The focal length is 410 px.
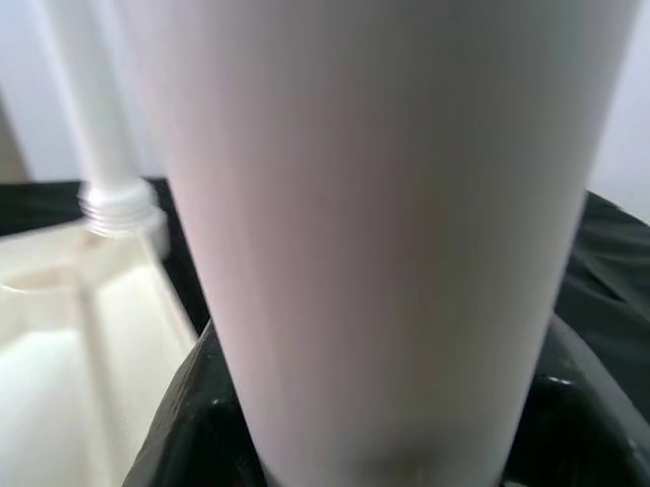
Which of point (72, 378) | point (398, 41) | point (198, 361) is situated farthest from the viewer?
point (72, 378)

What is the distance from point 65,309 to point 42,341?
2.2 centimetres

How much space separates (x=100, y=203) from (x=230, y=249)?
0.27 metres

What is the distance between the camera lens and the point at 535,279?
5.3cm

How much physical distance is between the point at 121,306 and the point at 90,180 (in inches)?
3.45

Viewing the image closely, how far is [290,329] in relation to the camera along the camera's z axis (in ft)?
0.17

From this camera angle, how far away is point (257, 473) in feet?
0.20

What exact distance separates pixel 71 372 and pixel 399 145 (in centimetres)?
25.7

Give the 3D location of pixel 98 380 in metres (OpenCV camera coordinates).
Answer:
(-0.124, 0.078, 0.222)

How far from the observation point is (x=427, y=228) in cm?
4.7

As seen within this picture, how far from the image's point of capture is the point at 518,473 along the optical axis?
6.2cm

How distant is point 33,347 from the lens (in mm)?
243

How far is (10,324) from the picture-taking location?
24.8 cm

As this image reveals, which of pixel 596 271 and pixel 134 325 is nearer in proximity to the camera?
pixel 134 325

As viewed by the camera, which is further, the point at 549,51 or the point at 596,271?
the point at 596,271

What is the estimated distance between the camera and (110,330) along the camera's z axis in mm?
249

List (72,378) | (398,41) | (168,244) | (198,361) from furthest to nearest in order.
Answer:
(168,244), (72,378), (198,361), (398,41)

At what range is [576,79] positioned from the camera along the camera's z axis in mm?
43

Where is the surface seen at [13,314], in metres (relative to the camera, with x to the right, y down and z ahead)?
(-0.194, 0.047, 0.254)

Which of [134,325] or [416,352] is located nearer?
[416,352]

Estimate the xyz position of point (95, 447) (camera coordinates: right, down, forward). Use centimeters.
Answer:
(-10.8, 9.8, 19.2)

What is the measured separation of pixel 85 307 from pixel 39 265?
0.160 ft

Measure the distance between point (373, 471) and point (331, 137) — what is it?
4.5cm
